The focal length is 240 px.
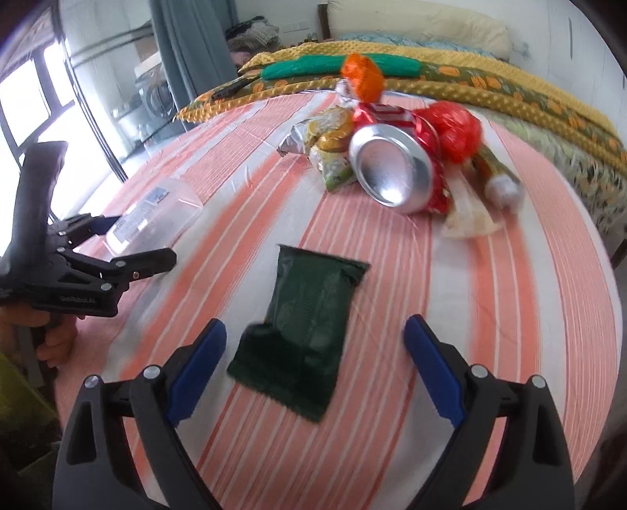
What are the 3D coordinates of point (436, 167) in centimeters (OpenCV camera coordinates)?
(7.5, -5.6, 12.5)

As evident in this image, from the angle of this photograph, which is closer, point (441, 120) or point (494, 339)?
point (494, 339)

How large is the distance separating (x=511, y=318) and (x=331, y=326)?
10.8 centimetres

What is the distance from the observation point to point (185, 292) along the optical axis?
0.490ft

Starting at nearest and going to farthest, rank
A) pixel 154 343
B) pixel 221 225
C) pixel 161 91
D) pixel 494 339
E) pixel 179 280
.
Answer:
pixel 494 339
pixel 154 343
pixel 179 280
pixel 221 225
pixel 161 91

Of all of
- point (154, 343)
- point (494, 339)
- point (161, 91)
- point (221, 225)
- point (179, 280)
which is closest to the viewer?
point (494, 339)

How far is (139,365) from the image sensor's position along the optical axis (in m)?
0.12

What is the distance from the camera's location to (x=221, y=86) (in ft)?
1.73

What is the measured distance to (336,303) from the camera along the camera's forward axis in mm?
124

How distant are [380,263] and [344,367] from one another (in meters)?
0.07

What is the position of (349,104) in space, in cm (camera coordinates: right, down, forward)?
(3.3, -14.0, 18.3)

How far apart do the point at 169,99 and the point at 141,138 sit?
662mm

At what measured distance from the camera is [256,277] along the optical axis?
14.8 cm

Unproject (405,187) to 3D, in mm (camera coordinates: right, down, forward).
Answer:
(57, -44, 136)

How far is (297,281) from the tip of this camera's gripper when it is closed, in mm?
27

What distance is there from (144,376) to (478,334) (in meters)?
0.15

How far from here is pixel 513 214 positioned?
0.15 metres

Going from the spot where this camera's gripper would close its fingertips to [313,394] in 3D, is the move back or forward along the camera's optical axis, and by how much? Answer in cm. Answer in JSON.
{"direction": "back", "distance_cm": 2.8}

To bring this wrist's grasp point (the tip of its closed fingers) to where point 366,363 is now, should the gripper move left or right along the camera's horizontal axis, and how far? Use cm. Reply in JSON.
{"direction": "right", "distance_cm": 2.5}

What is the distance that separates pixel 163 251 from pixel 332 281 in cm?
12.2

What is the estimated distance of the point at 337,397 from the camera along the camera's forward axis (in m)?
0.10

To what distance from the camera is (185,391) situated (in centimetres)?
6.6

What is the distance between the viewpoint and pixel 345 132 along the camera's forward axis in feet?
0.57

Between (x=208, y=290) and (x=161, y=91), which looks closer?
(x=208, y=290)

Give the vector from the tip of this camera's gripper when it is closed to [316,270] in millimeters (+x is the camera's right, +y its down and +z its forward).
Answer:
(1, -30, 7)

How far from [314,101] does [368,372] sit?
404mm
